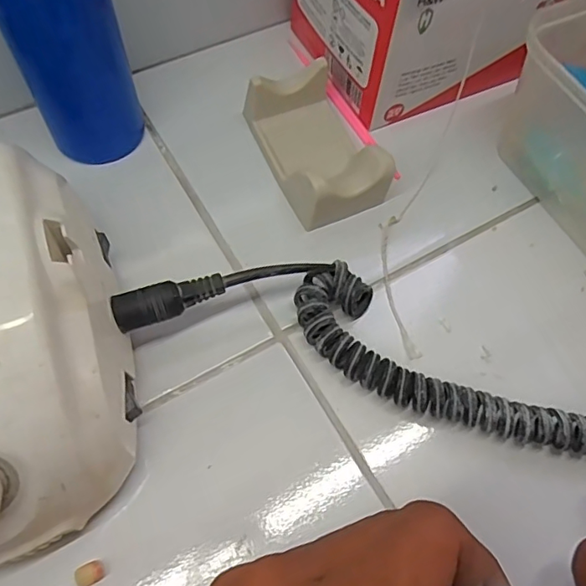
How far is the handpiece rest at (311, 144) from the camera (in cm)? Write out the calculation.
Opposite edges: (256, 76), (333, 222)
Physical size ≈ 8.6 cm
Apparent size = √((333 - 256)² + (222 - 76)²) = 165 px
Focal length ≈ 530 px
Distance from the camera = focal length × physical size / apparent size = 530 × 8.6 / 165 = 27.6 cm
